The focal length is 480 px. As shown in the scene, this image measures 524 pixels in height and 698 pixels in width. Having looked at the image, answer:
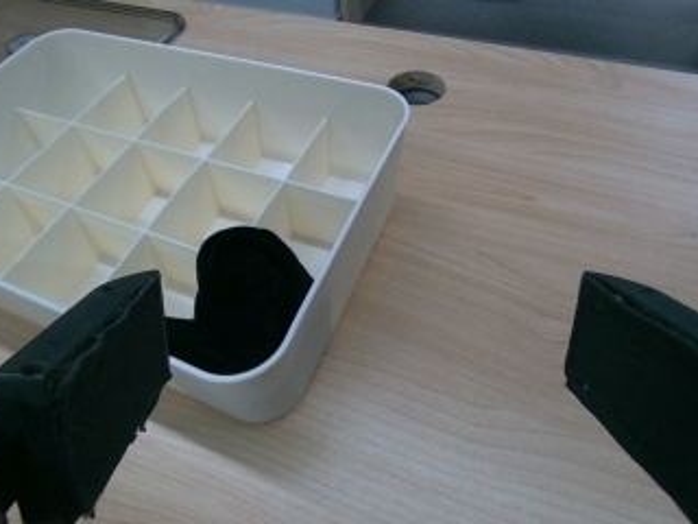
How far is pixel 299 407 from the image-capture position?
251mm

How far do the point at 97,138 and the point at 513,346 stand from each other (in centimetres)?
30.5

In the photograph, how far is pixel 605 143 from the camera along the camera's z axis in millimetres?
357

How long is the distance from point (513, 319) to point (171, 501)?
205 mm

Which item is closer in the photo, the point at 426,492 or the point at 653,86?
the point at 426,492

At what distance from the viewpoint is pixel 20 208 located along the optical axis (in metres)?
0.30

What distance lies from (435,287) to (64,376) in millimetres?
249

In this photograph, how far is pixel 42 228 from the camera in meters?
0.32

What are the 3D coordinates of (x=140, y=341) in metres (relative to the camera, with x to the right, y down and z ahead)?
(-0.035, 0.013, 0.078)

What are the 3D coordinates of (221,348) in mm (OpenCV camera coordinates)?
(-60, 40, 218)

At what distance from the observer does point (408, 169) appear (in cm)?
35.1

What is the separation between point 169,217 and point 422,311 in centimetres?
16.0

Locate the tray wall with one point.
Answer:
(343,274)

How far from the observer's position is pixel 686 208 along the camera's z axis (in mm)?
318

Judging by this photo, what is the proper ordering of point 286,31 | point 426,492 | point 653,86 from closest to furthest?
1. point 426,492
2. point 653,86
3. point 286,31

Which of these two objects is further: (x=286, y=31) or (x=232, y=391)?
(x=286, y=31)

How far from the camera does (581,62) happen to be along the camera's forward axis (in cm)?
41.7

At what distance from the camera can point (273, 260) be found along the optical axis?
221 mm
